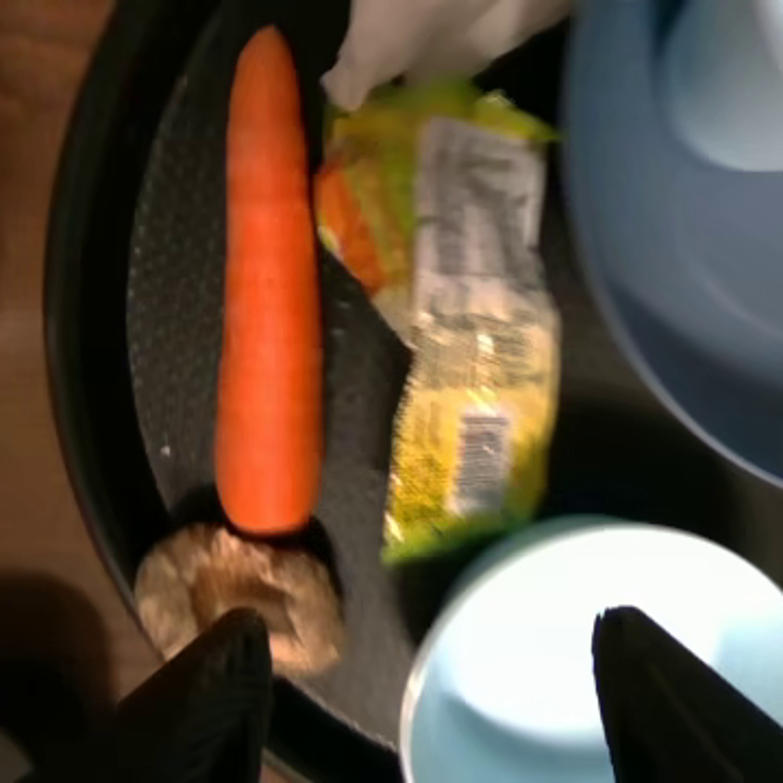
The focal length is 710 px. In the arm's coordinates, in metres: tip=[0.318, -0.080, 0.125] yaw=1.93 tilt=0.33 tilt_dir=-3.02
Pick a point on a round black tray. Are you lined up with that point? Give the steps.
Round black tray: pixel (133, 305)
Where the gripper would land: (404, 468)
Offset right in the picture ~ -0.081 m
Offset up in the picture ~ 0.043 m
Picture right, in the arm's axes = (cos(yaw), sin(yaw)) = (cos(1.93), sin(1.93)) = (-0.352, 0.936)
Picture up, in the arm's axes = (-sin(yaw), cos(yaw)) = (-0.936, -0.352)
Move = offset right * picture right + offset up * picture up = -0.081 * (-0.352, 0.936) + 0.043 * (-0.936, -0.352) = (-0.012, -0.091) m
New position = tip + move = (0.318, -0.080) + (-0.012, -0.091) = (0.306, -0.171) m
Distance to move = sqrt((-0.012)**2 + (-0.091)**2) = 0.092 m
Lined up (within 0.02 m)? 0.092 >= 0.02, so no
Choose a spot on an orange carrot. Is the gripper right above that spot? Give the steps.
Orange carrot: pixel (268, 438)
Where the gripper would land: (404, 468)
Offset right in the picture ~ -0.037 m
Offset up in the picture ~ 0.006 m
Picture right, in the arm's axes = (cos(yaw), sin(yaw)) = (cos(1.93), sin(1.93)) = (-0.352, 0.936)
Picture up, in the arm's axes = (-sin(yaw), cos(yaw)) = (-0.936, -0.352)
Move = offset right * picture right + offset up * picture up = -0.037 * (-0.352, 0.936) + 0.006 * (-0.936, -0.352) = (0.007, -0.037) m
New position = tip + move = (0.318, -0.080) + (0.007, -0.037) = (0.325, -0.117) m
Distance to move = sqrt(0.007**2 + (-0.037)**2) = 0.038 m
Lined up (within 0.02 m)? 0.038 >= 0.02, so no
